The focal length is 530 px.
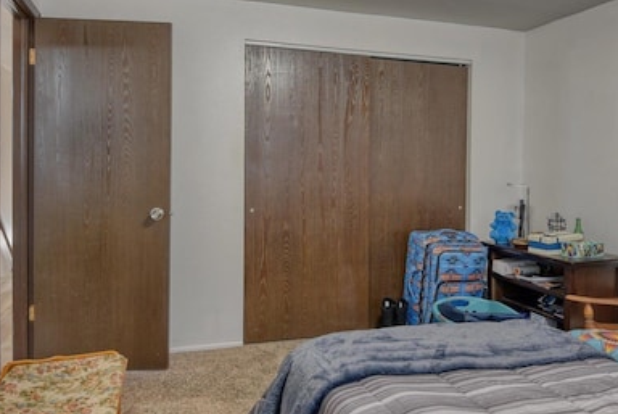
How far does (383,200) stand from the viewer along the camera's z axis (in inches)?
161

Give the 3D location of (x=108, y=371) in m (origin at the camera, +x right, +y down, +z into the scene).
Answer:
(-0.73, 0.60, 2.02)

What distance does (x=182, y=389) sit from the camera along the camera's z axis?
306 cm

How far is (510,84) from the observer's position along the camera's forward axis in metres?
4.26

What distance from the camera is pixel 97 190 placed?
10.5 ft

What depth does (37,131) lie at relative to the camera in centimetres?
312

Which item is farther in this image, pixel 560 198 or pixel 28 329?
pixel 560 198

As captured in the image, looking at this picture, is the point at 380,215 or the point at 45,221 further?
the point at 380,215

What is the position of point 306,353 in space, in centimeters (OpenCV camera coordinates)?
(0, 51, 189)

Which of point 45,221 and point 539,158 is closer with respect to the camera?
point 45,221

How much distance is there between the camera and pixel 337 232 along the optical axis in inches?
157

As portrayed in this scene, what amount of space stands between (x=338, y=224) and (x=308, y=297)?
1.90 feet

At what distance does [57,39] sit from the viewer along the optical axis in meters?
3.10

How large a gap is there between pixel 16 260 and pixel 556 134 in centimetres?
374

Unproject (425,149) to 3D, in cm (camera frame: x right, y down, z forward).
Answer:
(94, -47, 416)

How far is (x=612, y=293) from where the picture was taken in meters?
3.27

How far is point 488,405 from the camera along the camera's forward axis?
1501 millimetres

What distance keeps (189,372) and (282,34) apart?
7.66 feet

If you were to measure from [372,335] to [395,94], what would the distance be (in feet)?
8.13

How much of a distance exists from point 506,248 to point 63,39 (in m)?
3.17

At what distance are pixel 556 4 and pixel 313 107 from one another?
1839 millimetres
